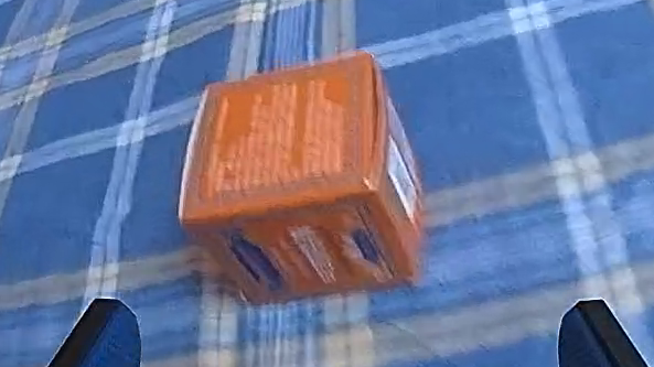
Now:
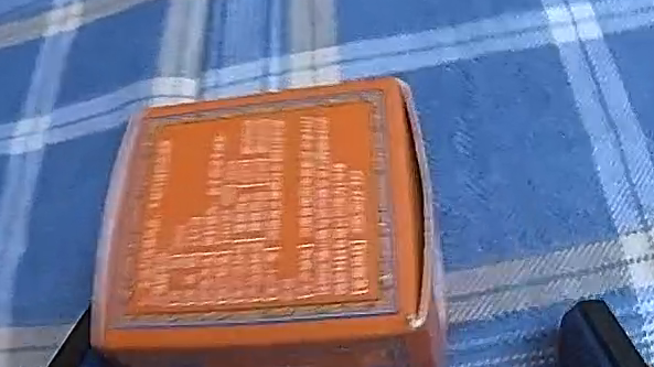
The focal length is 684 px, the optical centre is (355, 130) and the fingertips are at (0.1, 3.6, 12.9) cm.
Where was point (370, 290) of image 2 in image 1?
[342, 168]
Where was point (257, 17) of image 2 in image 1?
[298, 35]
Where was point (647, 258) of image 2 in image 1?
[572, 174]
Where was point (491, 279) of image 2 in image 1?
[455, 196]
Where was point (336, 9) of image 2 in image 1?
[355, 25]
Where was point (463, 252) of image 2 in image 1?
[436, 180]
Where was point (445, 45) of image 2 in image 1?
[433, 43]
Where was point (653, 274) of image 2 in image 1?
[576, 186]
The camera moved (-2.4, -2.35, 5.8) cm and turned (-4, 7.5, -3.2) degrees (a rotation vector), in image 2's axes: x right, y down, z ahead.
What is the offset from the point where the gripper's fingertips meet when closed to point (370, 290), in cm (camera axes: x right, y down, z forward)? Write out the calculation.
Same point in image 1: (342, 168)
Lens distortion: small
Corrected for the turn = (342, 168) rotated by (4, -7.5, 3.2) degrees = (251, 117)
Disparity in y = 117 - 290 = -173 px
Pixels from centre = 117 - 130 = -13 px
Depth = (focal length × move down - pixels from centre × move ahead) / disparity = (684 × (-2.35) - (-13) × 5.8) / (-173) = (-1607.4 - (-75.4)) / (-173) = -1532 / (-173) = 8.9 cm
Right of the camera = (x - centre x) × depth / focal length = (370 - 355) × 8.9 / 684 = 0.2 cm
Down from the camera = (y - centre y) × depth / focal length = (290 - 130) × 8.9 / 684 = 2.1 cm
Offset = (right, down, depth) - fingertips = (0.2, 2.1, 8.9) - (0.1, 3.6, 12.9) = (0.1, -1.5, -4.0) cm
Between the fingers? no
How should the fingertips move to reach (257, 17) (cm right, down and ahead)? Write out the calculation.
Same point in image 1: (298, 35)
Lens distortion: small
Corrected for the turn = (298, 35) rotated by (4, -7.5, 3.2) degrees = (212, -22)
Disparity in x = 212 - 257 = -45 px
Pixels from centre = 212 - 355 = -143 px
Depth = (focal length × move right - pixels from centre × move ahead) / disparity = (684 × (-2.4) - (-143) × 5.8) / (-45) = (-1641.6 - (-829.4)) / (-45) = -812.2 / (-45) = 18.0 cm
Right of the camera = (x - centre x) × depth / focal length = (257 - 355) × 18.0 / 684 = -2.6 cm
Down from the camera = (y - centre y) × depth / focal length = (17 - 130) × 18.0 / 684 = -3.0 cm
Offset = (right, down, depth) - fingertips = (-2.6, -3.0, 18.0) - (0.1, 3.6, 12.9) = (-2.7, -6.6, 5.1) cm
Between the fingers? no
